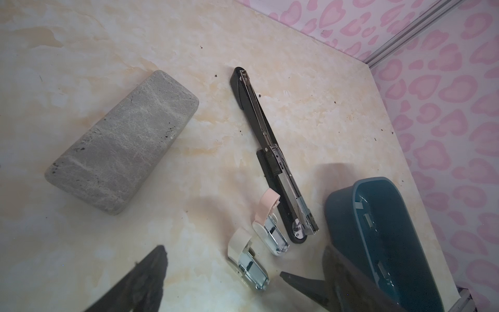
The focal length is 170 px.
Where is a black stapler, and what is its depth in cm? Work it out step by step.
Location: (299, 221)
Endpoints: (231, 76), (306, 237)
Apparent size = √((306 - 231)² + (237 - 76)²) = 178 px
Physical size ≈ 28.1 cm
Depth = focal length · physical size / apparent size = 170 · 28.1 / 178 = 26.8 cm
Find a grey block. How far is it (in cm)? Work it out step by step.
Location: (103, 169)
Endpoints: (78, 197), (170, 76)
Apparent size = √((170 - 78)² + (197 - 76)²) = 152 px
Physical size ≈ 15.7 cm
Depth = focal length · physical size / apparent size = 170 · 15.7 / 152 = 17.6 cm
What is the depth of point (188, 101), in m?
0.229
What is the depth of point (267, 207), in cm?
20.2
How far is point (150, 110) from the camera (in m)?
0.204
